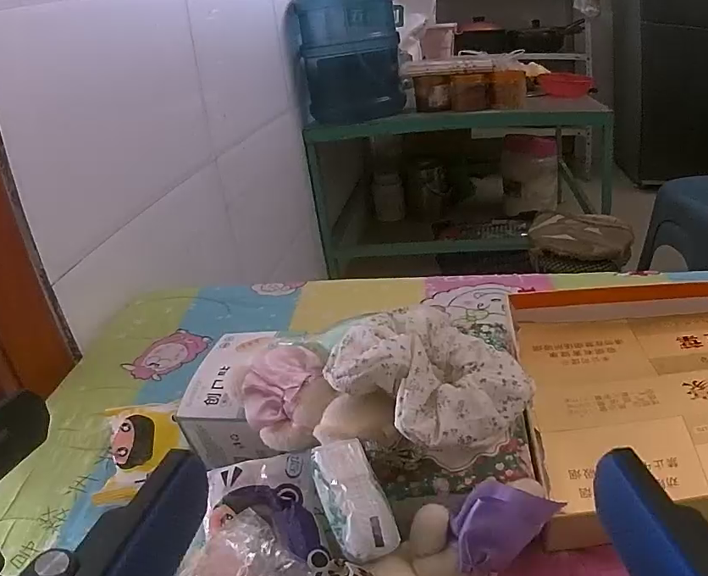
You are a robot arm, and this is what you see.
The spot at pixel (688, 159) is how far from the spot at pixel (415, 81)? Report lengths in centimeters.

about 152.5 cm

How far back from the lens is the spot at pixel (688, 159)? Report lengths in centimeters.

about 197.8 cm

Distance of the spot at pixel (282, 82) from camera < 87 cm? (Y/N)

N

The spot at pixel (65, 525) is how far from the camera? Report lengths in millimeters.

about 307 mm

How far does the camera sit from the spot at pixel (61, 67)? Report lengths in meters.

about 0.492 m

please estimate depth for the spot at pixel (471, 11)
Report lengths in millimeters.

about 2201 mm

